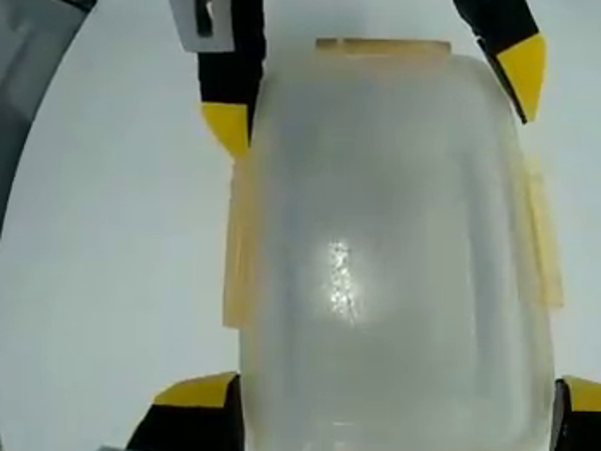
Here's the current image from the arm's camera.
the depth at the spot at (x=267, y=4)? around 26.7 centimetres
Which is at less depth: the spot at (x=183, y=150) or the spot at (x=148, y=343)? the spot at (x=148, y=343)
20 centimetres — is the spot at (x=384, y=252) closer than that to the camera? yep
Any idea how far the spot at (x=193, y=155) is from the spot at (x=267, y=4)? around 15.0 centimetres
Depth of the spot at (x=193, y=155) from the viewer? around 22.7 centimetres
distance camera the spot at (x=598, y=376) around 14.7 centimetres
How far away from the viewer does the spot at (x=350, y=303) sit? around 15.6 centimetres
